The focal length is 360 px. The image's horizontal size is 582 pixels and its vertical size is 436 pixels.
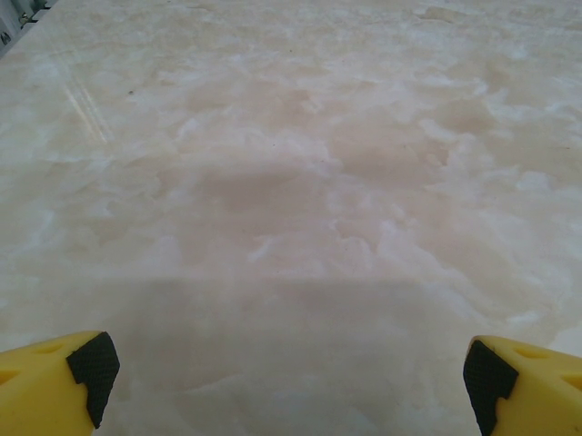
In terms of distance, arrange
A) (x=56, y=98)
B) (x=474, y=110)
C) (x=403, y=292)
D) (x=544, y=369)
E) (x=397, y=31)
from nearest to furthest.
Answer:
1. (x=544, y=369)
2. (x=403, y=292)
3. (x=474, y=110)
4. (x=56, y=98)
5. (x=397, y=31)

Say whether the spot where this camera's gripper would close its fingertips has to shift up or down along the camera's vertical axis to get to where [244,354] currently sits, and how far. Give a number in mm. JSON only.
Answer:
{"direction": "down", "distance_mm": 20}

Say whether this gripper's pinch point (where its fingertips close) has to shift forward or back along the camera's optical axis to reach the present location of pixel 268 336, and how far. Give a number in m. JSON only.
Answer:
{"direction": "forward", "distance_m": 0.055}

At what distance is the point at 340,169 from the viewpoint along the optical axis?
8.10 inches

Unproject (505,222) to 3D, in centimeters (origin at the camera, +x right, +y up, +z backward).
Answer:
(11.2, -0.1, -18.1)

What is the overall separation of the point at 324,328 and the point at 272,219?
6.2 centimetres

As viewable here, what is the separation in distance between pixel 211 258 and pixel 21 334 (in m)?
0.086

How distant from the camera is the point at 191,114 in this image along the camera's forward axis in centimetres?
24.0

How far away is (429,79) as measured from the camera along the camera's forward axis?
0.845ft

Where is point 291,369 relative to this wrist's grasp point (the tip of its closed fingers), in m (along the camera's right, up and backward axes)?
(0.002, -0.024, -0.047)

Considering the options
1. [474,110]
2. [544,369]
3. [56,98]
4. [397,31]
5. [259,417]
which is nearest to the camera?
[544,369]

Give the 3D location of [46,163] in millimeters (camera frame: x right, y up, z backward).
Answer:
(-145, 35, -215)

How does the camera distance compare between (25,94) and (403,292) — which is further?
(25,94)

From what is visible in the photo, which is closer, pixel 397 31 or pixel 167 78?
pixel 167 78

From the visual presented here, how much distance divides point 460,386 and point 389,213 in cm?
8.5

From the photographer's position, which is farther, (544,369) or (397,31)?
(397,31)

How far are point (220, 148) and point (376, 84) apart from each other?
122 millimetres

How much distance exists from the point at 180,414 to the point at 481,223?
0.534 ft

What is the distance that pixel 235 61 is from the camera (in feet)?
0.913

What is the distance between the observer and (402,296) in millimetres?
158

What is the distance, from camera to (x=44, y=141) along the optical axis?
0.228 m

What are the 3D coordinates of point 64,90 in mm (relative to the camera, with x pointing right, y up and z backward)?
(-163, 97, -262)

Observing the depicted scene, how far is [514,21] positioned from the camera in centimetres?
30.7

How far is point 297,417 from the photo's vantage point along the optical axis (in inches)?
5.14

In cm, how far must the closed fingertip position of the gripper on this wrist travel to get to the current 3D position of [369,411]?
6.0

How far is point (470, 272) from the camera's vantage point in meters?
0.164

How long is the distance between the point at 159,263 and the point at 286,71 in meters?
0.176
